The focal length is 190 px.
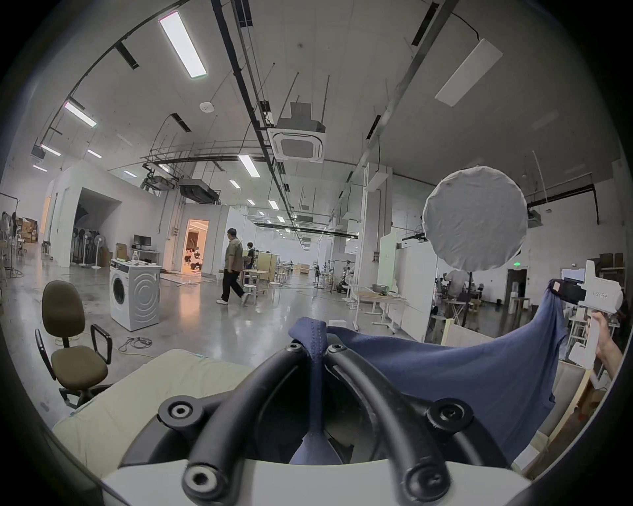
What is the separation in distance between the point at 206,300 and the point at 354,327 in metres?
3.426

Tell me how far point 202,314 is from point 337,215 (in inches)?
262.71

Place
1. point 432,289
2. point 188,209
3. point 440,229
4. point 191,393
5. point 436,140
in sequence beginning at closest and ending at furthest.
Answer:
point 191,393
point 440,229
point 432,289
point 436,140
point 188,209

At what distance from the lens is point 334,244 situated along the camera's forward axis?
773.9cm

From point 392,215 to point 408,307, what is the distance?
408.4 centimetres

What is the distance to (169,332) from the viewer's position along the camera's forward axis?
6.215ft

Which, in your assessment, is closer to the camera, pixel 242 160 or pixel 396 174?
pixel 242 160

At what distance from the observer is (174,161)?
411.0 centimetres

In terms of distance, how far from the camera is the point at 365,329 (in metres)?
3.500

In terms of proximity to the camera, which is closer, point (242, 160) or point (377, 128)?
point (377, 128)

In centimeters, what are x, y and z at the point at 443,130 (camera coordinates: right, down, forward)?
(347.0, -337.8, 363.6)

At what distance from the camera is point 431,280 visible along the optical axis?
8.726 feet

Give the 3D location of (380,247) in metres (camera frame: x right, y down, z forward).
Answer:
(1.714, -0.156, 4.841)

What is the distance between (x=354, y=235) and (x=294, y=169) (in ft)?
12.317

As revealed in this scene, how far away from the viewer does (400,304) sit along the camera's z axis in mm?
3669

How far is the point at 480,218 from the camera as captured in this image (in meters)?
0.940

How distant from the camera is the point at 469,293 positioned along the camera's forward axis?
136.0 cm

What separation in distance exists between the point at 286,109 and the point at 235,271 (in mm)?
4486

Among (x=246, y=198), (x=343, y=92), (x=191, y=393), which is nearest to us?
(x=191, y=393)

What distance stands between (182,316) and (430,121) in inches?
277.45

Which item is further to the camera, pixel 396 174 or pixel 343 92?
pixel 396 174

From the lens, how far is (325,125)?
4682 millimetres

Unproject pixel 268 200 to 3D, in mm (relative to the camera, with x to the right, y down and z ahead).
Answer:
(-2083, -2296, 7661)
